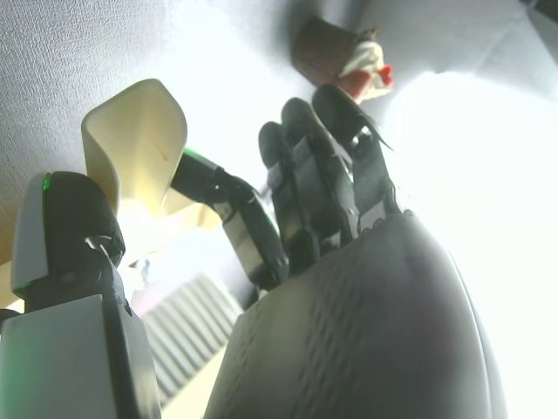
**Question:** Is the point at 194,65 more remote from the camera than the point at 325,24? (yes/no)
**Answer:** no

**Question:** Are the camera and the point at 60,30 separated by more than 3 in? (yes/no)
**Answer:** yes

**Question:** Please report how much more distance separates the camera from the point at 450,152 than from the point at 268,70.
**Answer:** 3.2 in farther.

**Question:** Estimate the distance from the camera to the point at 123,52.
**Answer:** Approximately 5.2 in.

**Question:** How far back from the lens is the point at 53,140?
**Answer:** Depth: 5.1 in.

**Question:** How long would a straight line from the point at 123,52 to the point at 450,152 be?
**Answer:** I get 12.0 in.

